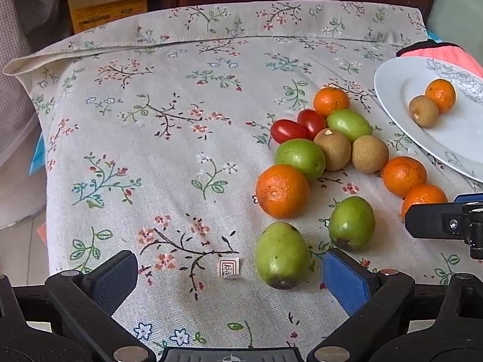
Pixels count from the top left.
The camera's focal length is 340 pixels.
The green fruit — how wide is it in reality? 2.8 centimetres
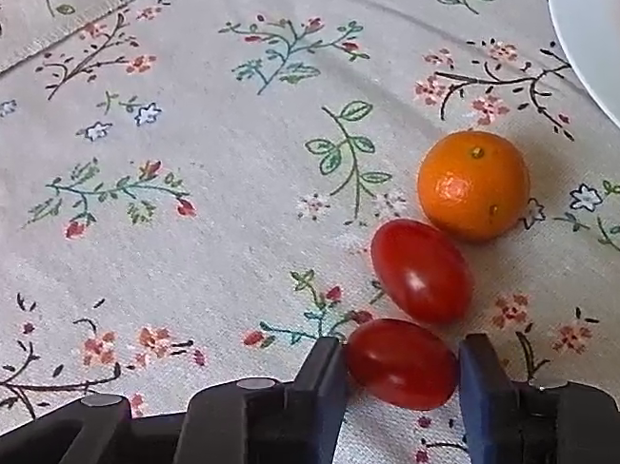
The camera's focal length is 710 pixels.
The small orange — how wide is it in reality? 3.0 centimetres
